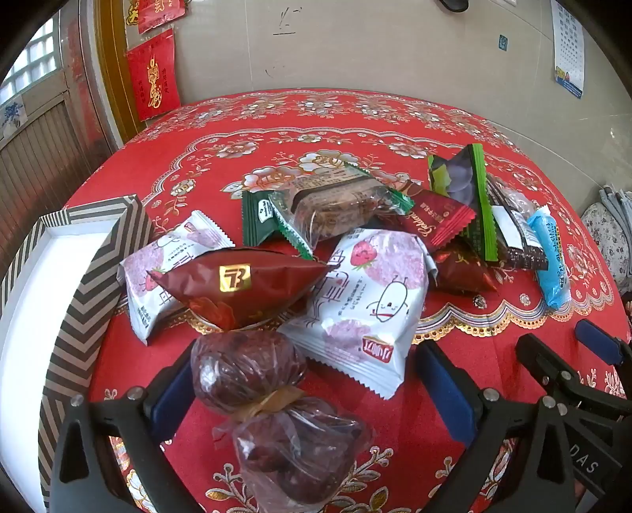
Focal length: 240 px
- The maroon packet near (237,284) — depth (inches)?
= 3.3
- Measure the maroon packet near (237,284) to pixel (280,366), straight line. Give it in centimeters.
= 3.3
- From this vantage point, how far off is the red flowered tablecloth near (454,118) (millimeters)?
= 376
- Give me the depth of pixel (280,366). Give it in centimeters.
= 7.8
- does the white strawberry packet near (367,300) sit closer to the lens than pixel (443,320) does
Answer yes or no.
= yes
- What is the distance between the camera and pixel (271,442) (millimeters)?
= 57
